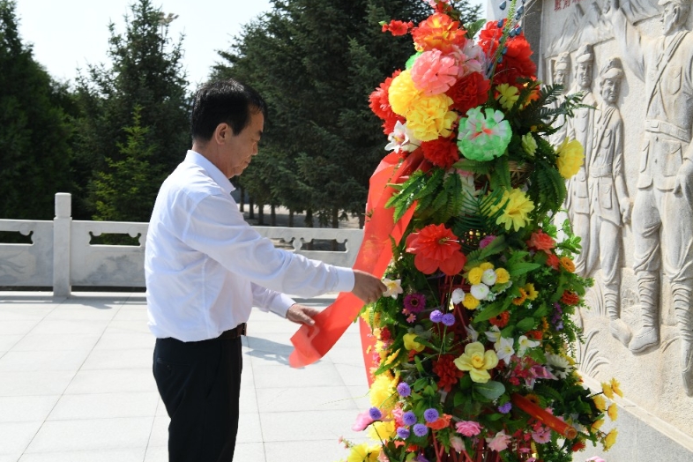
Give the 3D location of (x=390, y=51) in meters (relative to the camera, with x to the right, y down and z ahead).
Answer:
(0.74, -3.06, 10.56)

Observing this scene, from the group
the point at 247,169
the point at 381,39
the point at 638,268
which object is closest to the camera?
the point at 638,268

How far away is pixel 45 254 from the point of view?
24.6ft

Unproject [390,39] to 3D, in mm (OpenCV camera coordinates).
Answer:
(734, -3223, 10420)

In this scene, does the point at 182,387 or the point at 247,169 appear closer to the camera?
the point at 182,387

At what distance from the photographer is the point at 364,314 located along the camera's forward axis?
2.06 m

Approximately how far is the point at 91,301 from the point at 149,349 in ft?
7.58

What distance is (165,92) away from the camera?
1184 cm

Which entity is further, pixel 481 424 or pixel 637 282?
pixel 637 282

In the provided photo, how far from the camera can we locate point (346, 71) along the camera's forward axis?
11.3 metres

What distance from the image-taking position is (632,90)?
2.82 meters

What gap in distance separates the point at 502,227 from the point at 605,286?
1503mm

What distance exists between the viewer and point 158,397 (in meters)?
4.14

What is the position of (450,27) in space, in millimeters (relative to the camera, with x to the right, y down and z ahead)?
(298, -580, 1770)

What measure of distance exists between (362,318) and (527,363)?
1.95ft

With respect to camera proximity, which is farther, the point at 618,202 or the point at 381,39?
the point at 381,39

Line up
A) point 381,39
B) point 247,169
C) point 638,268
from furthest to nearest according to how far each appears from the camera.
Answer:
point 247,169, point 381,39, point 638,268

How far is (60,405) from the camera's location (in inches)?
154

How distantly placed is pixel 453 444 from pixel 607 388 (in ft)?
1.89

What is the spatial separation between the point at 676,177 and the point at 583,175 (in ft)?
2.24

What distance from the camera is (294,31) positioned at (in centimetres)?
1131

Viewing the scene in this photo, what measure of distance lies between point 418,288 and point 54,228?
6.58 m

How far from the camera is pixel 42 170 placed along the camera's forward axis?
10.9 m
